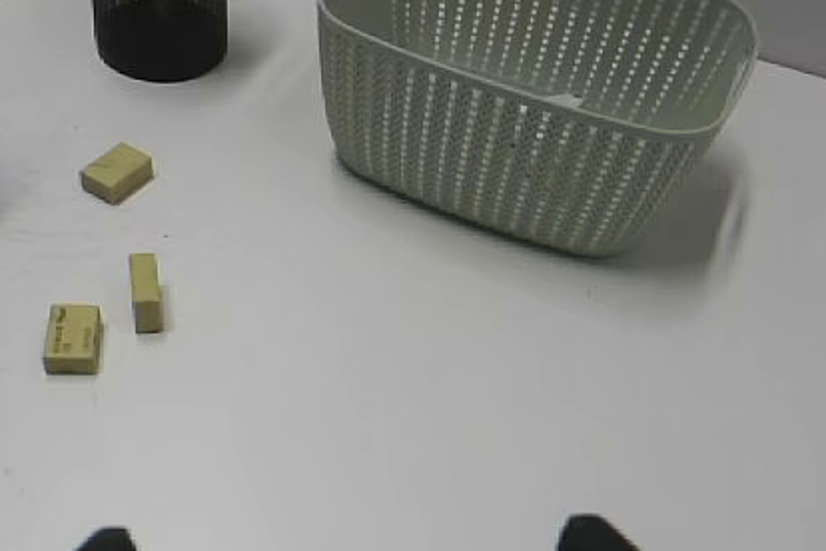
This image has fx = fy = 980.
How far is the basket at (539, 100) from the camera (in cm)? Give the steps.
Actual size: about 18.7 cm
Edge pixels: (320, 15), (708, 144)
Size in pixels = sqrt((708 - 320)^2 + (144 - 15)^2) = 409 px
Distance from the camera = focal length * actual size / size in pixels = 980 * 18.7 / 409 = 44.8 cm
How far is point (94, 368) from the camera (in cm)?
42.5
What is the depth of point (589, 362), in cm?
46.0
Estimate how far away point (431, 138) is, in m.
0.47
